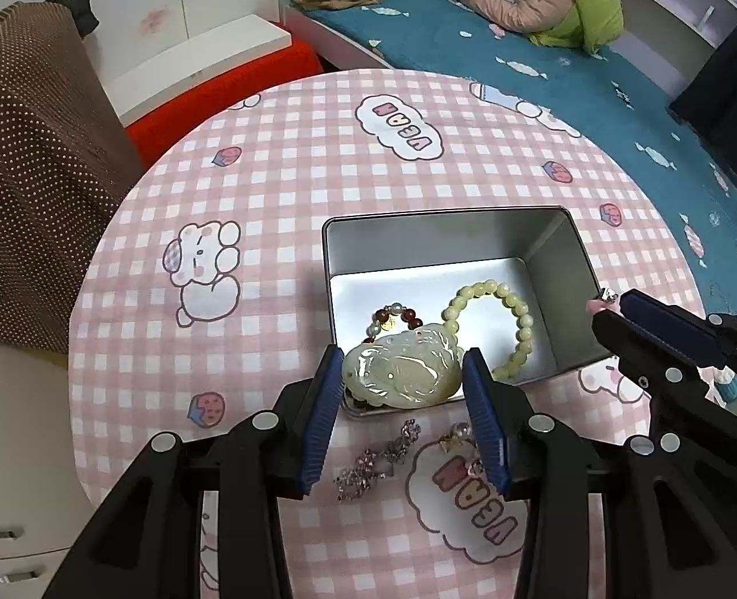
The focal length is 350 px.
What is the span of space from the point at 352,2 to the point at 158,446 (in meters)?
1.30

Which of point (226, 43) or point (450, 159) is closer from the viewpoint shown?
point (450, 159)

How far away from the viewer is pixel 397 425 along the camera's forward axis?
198 mm

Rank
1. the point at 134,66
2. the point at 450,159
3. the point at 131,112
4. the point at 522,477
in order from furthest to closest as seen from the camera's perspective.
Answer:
1. the point at 134,66
2. the point at 131,112
3. the point at 450,159
4. the point at 522,477

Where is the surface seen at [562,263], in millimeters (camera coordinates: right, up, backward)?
(120, 21, -193)

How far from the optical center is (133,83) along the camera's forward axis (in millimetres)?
764

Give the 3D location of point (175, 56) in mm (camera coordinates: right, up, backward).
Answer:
(-667, 765, -817)

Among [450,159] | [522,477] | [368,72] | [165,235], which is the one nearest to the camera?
[522,477]

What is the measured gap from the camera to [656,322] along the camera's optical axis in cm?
11.3

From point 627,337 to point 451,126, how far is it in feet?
0.84

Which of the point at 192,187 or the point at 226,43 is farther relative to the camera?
the point at 226,43

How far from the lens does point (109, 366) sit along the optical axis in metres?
0.20

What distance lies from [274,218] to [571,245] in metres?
0.20

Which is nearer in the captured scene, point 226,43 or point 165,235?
point 165,235

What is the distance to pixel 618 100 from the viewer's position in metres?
0.82

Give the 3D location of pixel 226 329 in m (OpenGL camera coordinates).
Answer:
(-0.092, -0.020, -0.213)

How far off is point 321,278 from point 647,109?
54.15 inches

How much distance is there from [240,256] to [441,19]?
3.867 feet

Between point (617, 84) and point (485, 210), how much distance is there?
4.365 feet

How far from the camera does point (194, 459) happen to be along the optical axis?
74 mm

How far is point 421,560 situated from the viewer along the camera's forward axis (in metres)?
0.17

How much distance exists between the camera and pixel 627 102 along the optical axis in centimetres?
82.7

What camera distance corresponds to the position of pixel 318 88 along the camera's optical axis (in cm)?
30.1
